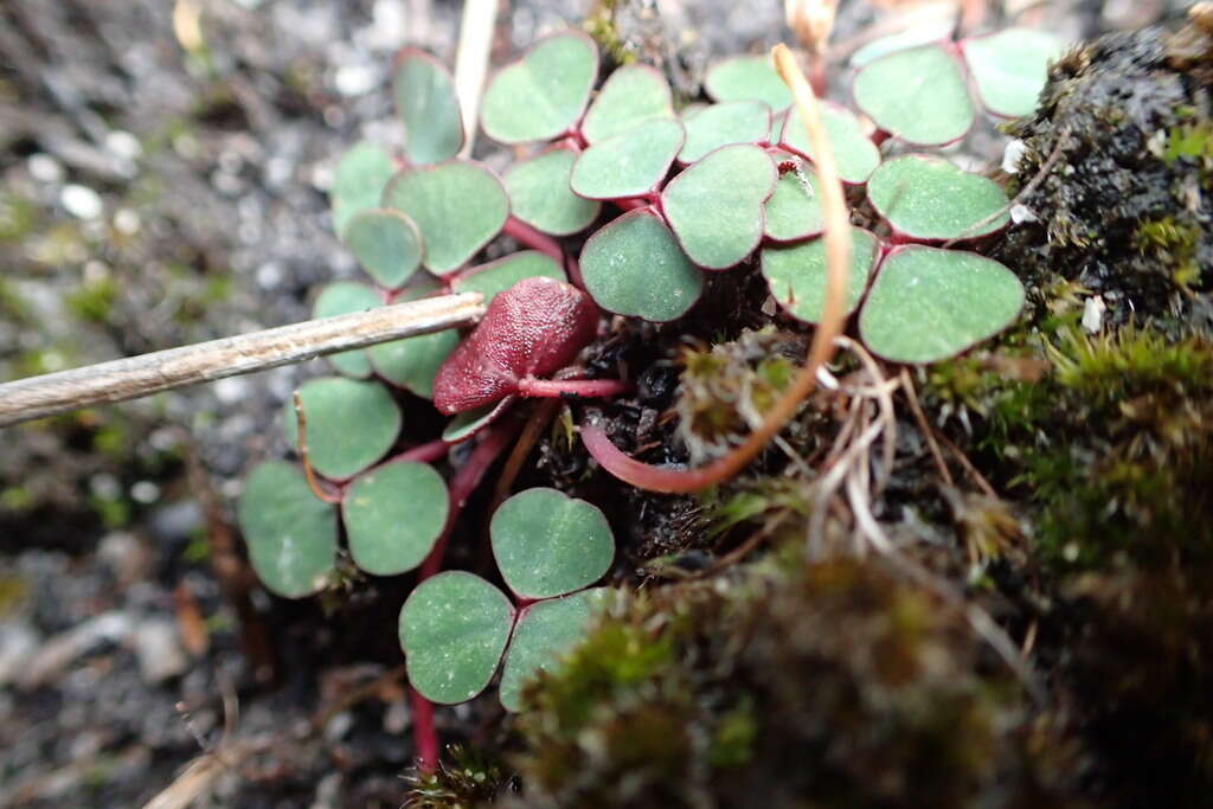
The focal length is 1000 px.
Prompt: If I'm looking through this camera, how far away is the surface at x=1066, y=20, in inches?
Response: 3.2 inches

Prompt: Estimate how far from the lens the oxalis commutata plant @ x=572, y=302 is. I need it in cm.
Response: 5.9 centimetres

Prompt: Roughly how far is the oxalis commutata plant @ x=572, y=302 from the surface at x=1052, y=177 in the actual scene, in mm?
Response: 28 millimetres

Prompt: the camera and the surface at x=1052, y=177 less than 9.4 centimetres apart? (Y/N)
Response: Y

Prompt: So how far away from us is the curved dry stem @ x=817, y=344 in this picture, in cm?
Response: 4.6 centimetres

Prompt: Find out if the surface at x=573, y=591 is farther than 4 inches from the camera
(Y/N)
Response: N

